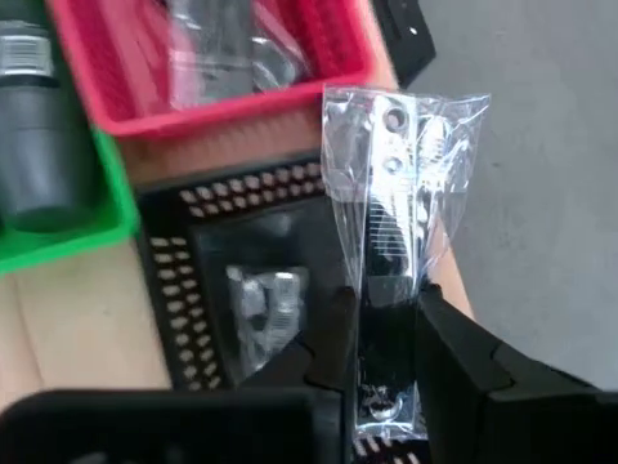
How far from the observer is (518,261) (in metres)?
1.115

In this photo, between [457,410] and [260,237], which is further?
[260,237]

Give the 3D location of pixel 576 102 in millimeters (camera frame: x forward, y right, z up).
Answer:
(1168, 794, 385)

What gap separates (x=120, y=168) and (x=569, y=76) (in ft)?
4.554

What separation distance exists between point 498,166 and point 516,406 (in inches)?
47.49

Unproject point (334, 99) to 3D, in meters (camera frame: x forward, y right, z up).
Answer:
(0.103, 0.006, 0.033)

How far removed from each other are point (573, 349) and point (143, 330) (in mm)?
1265

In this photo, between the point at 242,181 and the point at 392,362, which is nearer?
the point at 392,362

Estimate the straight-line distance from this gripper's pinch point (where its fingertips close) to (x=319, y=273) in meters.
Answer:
0.111

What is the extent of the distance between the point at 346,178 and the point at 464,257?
1.080 meters

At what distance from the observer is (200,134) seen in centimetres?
21.6

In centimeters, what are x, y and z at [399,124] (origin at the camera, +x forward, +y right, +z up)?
(9.7, 2.2, 2.5)

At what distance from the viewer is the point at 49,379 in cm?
20.7

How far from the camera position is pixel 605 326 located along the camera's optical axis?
1.136 metres

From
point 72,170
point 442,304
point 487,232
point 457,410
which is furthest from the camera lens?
point 487,232

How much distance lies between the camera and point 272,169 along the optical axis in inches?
6.95

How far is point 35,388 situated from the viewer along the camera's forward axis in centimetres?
20.6

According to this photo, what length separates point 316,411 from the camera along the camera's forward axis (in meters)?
0.040

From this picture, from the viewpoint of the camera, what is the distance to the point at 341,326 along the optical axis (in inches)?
3.13

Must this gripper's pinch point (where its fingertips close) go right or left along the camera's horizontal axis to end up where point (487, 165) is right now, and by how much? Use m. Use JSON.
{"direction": "right", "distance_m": 0.477}

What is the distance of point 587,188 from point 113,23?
4.315 feet

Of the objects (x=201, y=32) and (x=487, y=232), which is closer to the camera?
(x=201, y=32)

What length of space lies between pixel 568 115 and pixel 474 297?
61.3cm

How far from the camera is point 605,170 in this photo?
1167 mm

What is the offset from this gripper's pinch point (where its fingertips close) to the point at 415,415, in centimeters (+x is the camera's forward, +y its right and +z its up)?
(-0.9, 0.6, -2.6)

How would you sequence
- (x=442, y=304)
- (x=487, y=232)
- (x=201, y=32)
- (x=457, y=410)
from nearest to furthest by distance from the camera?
(x=457, y=410) < (x=442, y=304) < (x=201, y=32) < (x=487, y=232)

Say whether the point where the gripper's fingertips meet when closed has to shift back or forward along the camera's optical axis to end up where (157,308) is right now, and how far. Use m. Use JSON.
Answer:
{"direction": "forward", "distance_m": 0.057}
